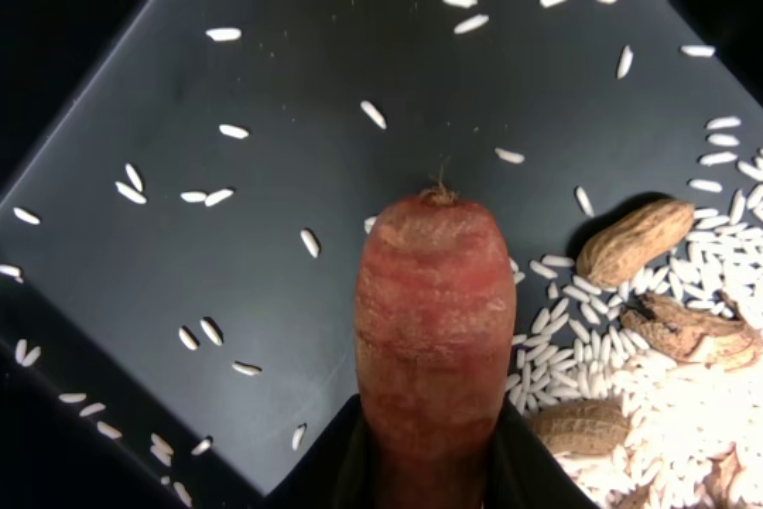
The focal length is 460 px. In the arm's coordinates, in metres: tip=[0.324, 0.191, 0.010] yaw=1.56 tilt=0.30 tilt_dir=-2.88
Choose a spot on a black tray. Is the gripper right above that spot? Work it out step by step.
Black tray: at (137, 269)
Spot straight below the gripper: (424, 418)
Gap right in the image ~ -0.071 m
Gap up in the image ~ 0.027 m
Image right, in the arm's axes = (cos(yaw), sin(yaw)) = (cos(1.56), sin(1.56)) = (0.011, 1.000)
Image up, in the arm's axes = (-sin(yaw), cos(yaw)) = (-1.000, 0.011)
Move = gap right * image right + gap up * image up = -0.071 * (0.011, 1.000) + 0.027 * (-1.000, 0.011) = (-0.028, -0.071) m
Target = tip + move = (0.324, 0.191) + (-0.028, -0.071) = (0.296, 0.120) m
Distance to move = sqrt((-0.028)**2 + (-0.071)**2) = 0.076 m
Lined up (within 0.02 m)? 0.076 >= 0.02, so no
